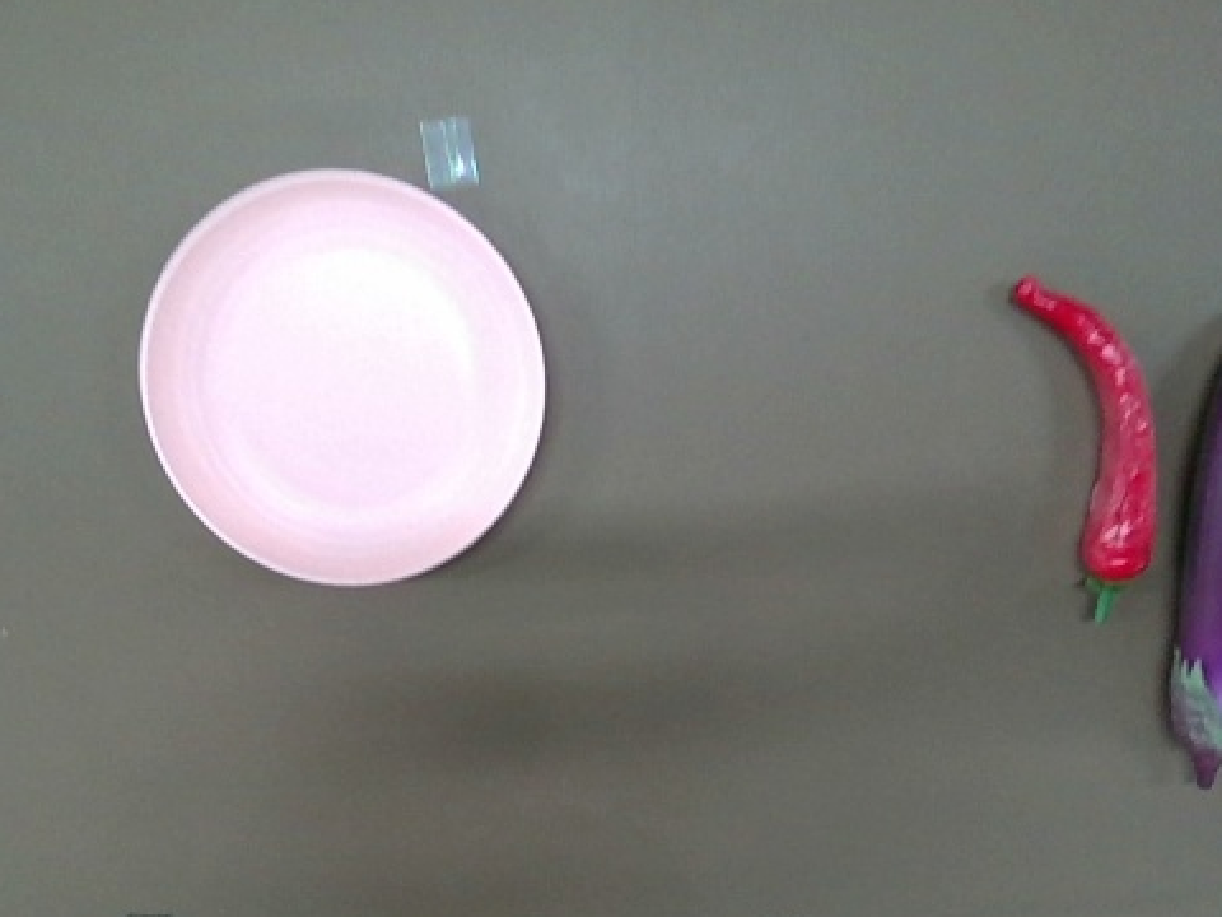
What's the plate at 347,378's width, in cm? roughly 19.5 cm
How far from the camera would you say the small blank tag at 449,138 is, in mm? roughly 472 mm
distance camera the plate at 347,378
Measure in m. roughly 0.494 m
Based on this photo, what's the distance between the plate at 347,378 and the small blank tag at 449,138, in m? roughly 0.125 m
